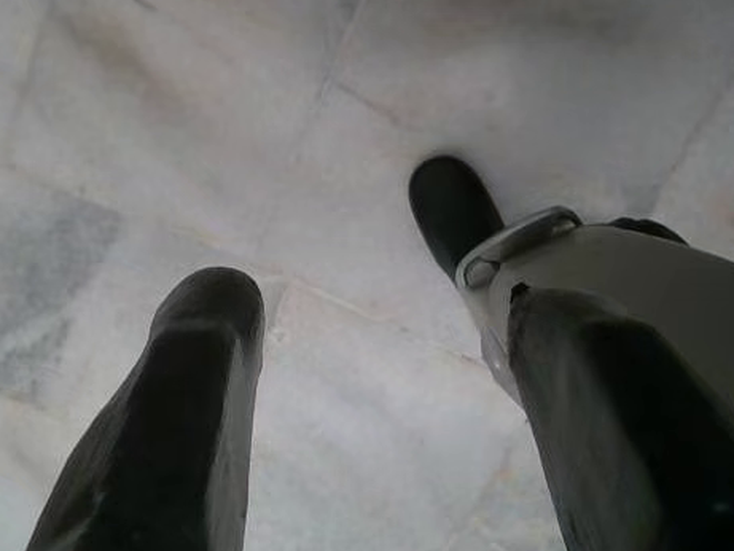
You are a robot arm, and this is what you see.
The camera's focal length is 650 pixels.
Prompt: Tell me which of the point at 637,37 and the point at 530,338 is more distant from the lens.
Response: the point at 637,37

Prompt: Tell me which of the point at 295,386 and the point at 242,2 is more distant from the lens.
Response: the point at 295,386

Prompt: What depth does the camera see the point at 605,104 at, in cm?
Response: 58.9 cm

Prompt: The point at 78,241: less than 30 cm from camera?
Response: no

